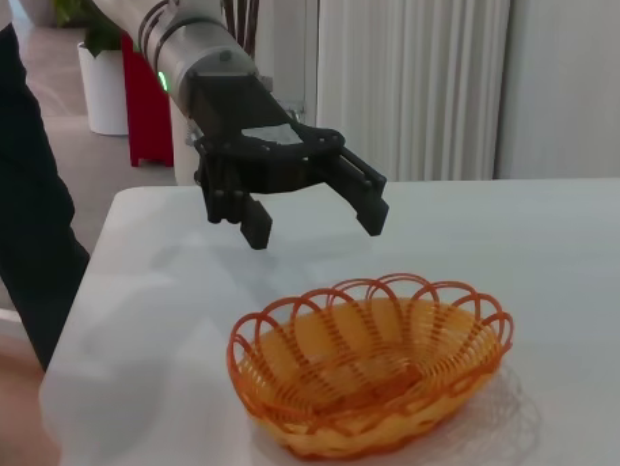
Which is further off, the spot at <10, 201> or the spot at <174, 53>?
=> the spot at <10, 201>
Let me know the depth of the basket at pixel <372, 360>. I need it in cm.
=> 49.5 centimetres
Does the spot at <86, 363> or the spot at <204, 246> sit farther from the camera?
=> the spot at <204, 246>
Measure the straight-line distance from the spot at <204, 246> to the basket at pixel <372, 360>. I need it in cm.
=> 24.5 centimetres
Is the spot at <419, 7> less than 400 centimetres from the camera? (yes/no)
=> yes
Along the viewing direction, how far away is the spot at <540, 120> (cm)?
=> 170.7 centimetres
